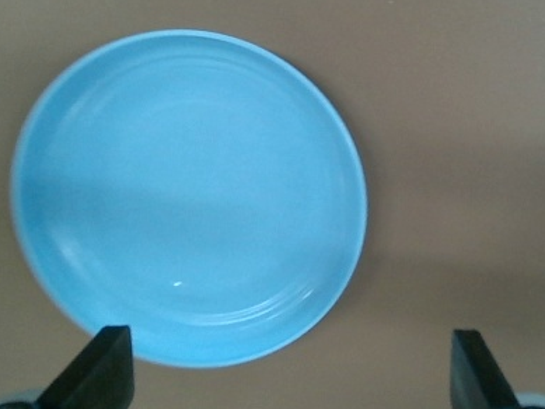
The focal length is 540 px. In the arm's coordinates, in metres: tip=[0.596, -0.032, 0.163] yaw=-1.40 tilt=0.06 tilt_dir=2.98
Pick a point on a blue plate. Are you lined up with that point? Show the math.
Blue plate: pixel (191, 188)
Where the gripper would land: (317, 198)
Offset right in the image ≈ -0.075 m
Offset up in the image ≈ 0.006 m
Image right, in the arm's axes = (cos(yaw), sin(yaw)) = (cos(-1.40), sin(-1.40)) = (0.170, -0.985)
Image up, in the arm's axes = (-sin(yaw), cos(yaw)) = (0.985, 0.170)
Move = offset right × image right + offset up × image up = -0.075 × (0.170, -0.985) + 0.006 × (0.985, 0.170) = (-0.007, 0.075) m
Target = tip + move = (0.596, -0.032) + (-0.007, 0.075) = (0.589, 0.043) m
Distance to move = √((-0.007)² + 0.075²) = 0.075 m
Lined up (within 0.02 m)? 0.075 ≥ 0.02, so no
